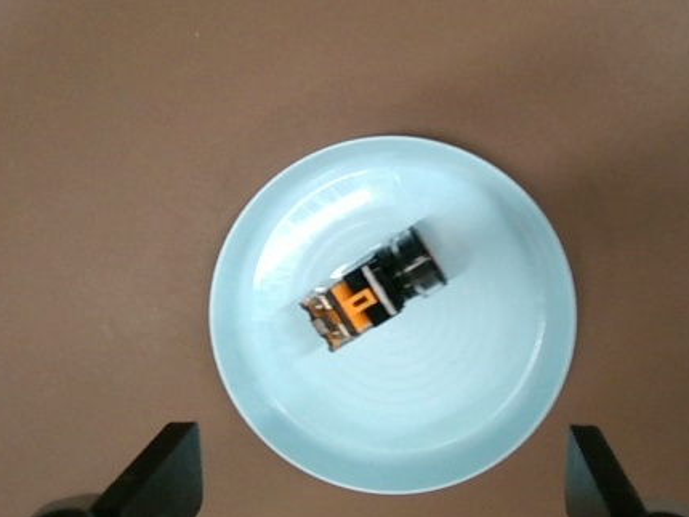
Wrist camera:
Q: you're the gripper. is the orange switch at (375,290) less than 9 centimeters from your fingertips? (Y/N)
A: N
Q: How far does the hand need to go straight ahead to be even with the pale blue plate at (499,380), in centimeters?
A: Close to 16.3 centimeters.
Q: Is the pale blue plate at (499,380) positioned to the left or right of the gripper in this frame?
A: My answer: right.
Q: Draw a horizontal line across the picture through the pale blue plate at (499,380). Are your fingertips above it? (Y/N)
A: N.
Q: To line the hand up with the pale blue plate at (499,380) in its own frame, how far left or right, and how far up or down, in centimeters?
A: You'd move 5.0 centimeters to the right and 3.5 centimeters down.
